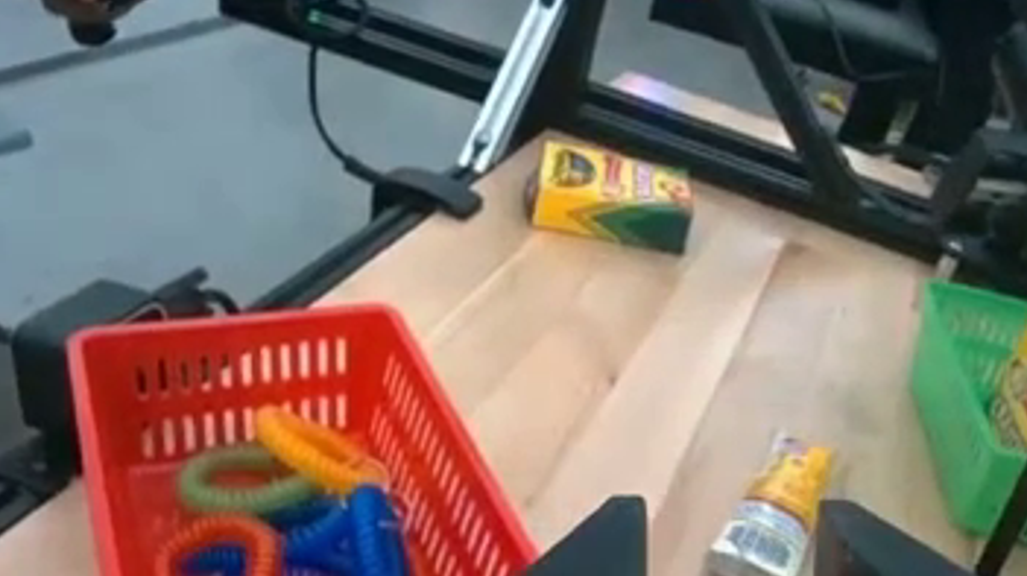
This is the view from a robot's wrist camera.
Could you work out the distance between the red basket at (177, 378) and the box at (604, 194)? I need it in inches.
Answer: Just about 11.6 inches.
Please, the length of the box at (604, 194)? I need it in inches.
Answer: 3.8 inches or so.
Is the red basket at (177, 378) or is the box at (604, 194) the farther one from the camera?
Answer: The box is deeper.
